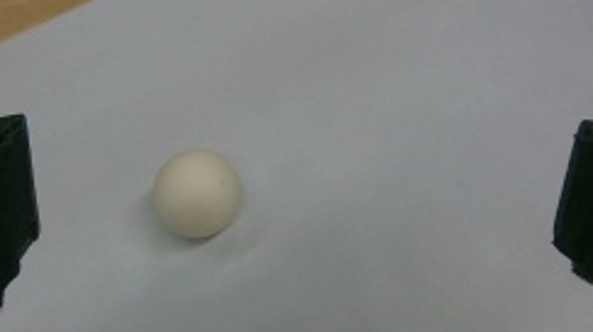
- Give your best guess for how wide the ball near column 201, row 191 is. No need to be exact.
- ~4 cm
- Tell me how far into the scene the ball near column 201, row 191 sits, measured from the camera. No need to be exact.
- ~23 cm
